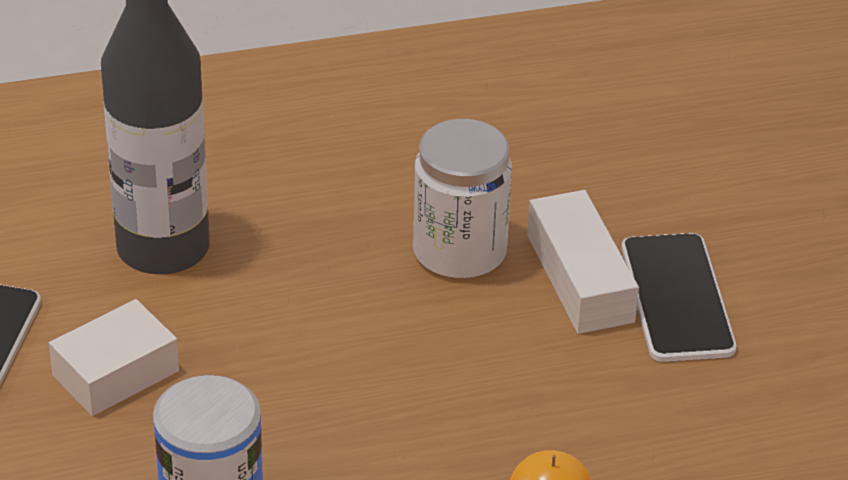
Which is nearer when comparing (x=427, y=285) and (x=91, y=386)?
(x=91, y=386)

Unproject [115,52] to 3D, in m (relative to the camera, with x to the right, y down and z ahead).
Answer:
(-0.232, -0.141, 1.775)

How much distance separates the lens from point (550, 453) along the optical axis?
168.5 cm

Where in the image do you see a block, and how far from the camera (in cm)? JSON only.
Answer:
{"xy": [582, 261], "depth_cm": 186.1}

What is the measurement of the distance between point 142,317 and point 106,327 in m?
0.029

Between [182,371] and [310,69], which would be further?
[310,69]

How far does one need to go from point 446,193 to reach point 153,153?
0.749 ft

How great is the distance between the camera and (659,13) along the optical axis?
7.145 ft

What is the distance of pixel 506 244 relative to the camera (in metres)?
1.907

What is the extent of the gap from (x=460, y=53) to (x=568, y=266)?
0.339 m

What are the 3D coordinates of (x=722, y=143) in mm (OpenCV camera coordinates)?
(257, -83, 2037)

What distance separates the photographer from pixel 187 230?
1876 mm

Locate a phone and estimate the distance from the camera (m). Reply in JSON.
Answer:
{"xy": [678, 297], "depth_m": 1.878}

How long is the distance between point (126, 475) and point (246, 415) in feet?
0.495

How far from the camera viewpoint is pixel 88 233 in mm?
1931

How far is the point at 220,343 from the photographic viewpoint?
6.031 ft

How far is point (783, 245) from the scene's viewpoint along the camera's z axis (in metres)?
1.940

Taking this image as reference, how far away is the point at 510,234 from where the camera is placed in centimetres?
194.2
